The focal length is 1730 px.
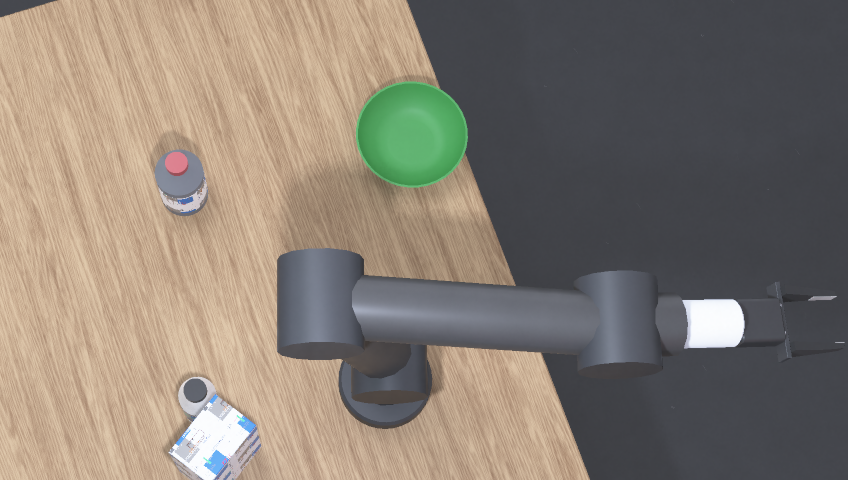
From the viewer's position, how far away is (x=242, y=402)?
2362 millimetres

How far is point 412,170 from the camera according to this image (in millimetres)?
2461

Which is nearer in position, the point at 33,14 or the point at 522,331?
the point at 522,331

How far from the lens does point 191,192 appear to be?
233.9cm

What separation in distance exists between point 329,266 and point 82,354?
61.4 cm

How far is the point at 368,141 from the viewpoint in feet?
8.055

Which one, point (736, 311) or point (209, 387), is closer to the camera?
point (736, 311)

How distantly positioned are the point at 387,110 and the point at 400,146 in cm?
5.5

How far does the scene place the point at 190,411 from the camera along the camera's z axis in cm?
226.1

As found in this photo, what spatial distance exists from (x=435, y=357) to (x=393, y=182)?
0.252m

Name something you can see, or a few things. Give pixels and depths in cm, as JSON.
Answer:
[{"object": "box", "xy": [216, 443], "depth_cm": 217.1}, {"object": "bowl", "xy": [411, 134], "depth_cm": 247.6}]

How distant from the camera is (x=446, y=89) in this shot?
3461 millimetres

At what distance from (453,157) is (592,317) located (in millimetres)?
570

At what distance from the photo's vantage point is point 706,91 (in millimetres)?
3489

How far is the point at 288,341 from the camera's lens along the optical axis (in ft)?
6.176

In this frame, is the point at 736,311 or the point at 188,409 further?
the point at 188,409

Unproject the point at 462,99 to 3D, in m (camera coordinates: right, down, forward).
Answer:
(0.077, -0.281, 3.457)

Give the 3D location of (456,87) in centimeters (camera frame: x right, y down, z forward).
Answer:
(6.5, -30.6, 346.3)
